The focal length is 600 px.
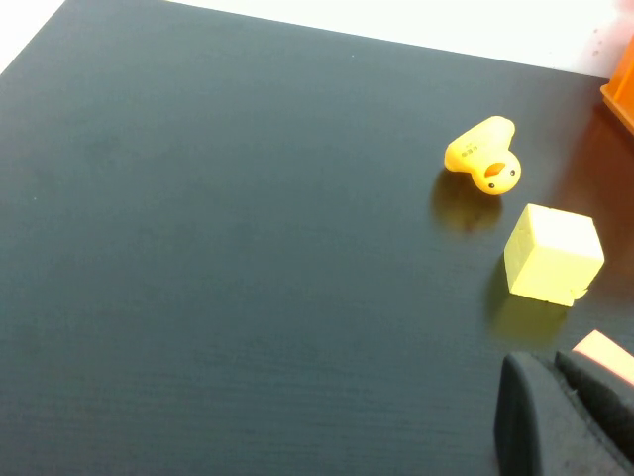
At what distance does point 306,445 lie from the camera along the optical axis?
9.57 inches

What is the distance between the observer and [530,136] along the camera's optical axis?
19.13 inches

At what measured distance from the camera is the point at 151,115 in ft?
1.348

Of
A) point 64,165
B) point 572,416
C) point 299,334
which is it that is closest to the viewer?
point 572,416

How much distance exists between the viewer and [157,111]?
0.417 m

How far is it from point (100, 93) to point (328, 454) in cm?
30.4

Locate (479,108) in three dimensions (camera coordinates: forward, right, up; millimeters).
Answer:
(508, 141, 117)

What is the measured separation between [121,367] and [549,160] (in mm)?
353

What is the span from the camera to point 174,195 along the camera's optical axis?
0.350m

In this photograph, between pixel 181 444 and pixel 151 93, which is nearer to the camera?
pixel 181 444

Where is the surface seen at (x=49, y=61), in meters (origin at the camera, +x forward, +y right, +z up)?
(0.443, -0.194, 0.136)

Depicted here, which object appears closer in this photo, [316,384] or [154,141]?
[316,384]

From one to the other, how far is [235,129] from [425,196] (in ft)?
0.456

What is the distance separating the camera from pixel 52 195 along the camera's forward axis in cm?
33.2

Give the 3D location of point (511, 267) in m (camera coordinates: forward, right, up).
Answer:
(0.341, 0.112, -0.011)

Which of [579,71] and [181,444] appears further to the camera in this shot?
[579,71]

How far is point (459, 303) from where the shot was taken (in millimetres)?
322

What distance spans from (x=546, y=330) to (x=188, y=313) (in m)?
0.185

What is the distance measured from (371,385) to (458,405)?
0.130 ft

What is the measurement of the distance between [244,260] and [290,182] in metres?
0.080

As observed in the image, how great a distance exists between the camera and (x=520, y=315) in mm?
323

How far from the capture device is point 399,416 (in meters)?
0.261

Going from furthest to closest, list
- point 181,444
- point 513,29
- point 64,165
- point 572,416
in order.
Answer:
1. point 513,29
2. point 64,165
3. point 181,444
4. point 572,416
